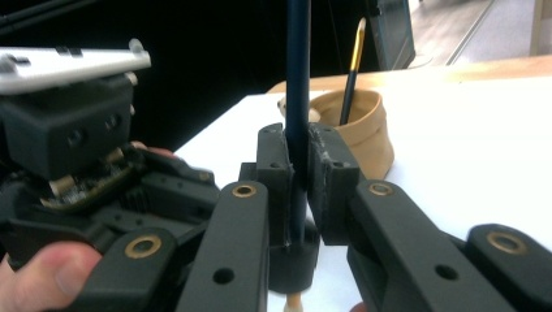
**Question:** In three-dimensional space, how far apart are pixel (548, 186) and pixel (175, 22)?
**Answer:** 1.239 m

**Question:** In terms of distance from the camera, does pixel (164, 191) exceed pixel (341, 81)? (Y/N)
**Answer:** N

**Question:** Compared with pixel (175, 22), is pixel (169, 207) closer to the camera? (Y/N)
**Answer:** Y

